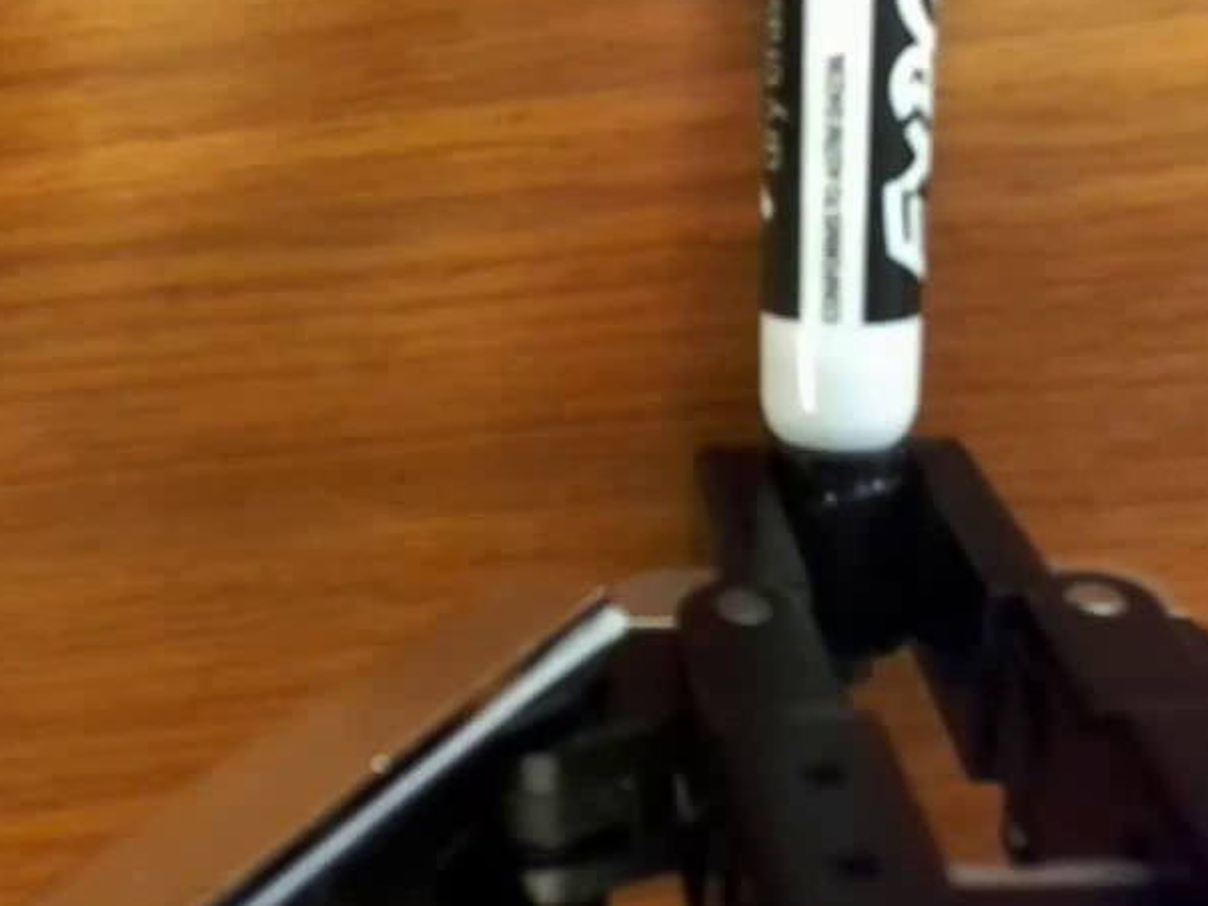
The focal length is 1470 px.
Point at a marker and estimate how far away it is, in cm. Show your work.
Pixel: (848, 55)
Opposite edges: (766, 54), (935, 56)
Span in the image = sqrt((935 - 766)**2 + (56 - 54)**2) = 169 px
Physical span ~ 1.7 cm
Depth = focal length * physical span / span in the image = 1470 * 1.7 / 169 = 14.8 cm
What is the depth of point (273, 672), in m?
0.19
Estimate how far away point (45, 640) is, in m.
0.19
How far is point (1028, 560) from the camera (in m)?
0.14
